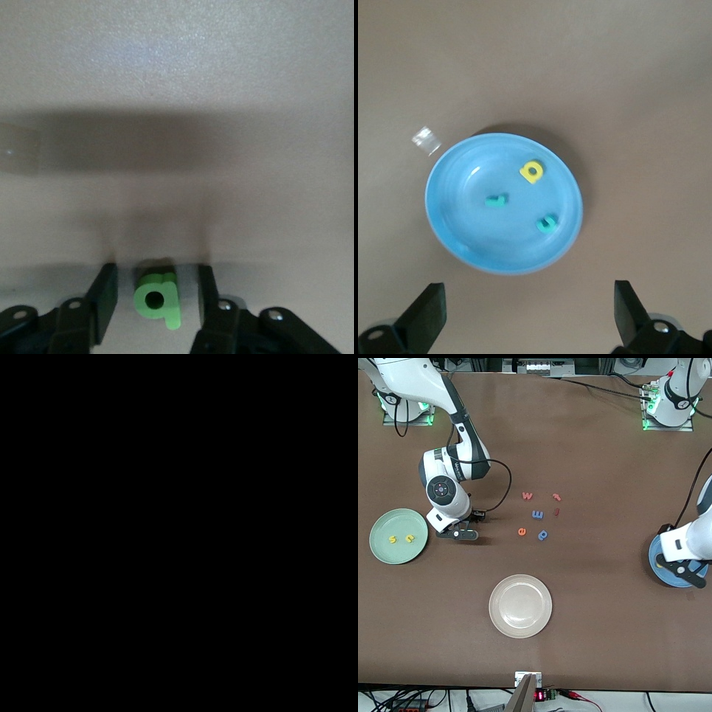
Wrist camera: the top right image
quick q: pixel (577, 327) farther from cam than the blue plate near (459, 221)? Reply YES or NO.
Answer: YES
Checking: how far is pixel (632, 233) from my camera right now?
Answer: 39.0 centimeters.
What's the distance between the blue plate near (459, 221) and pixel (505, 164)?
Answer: It's about 10.3 centimeters.
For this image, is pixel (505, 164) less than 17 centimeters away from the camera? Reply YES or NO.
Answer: NO
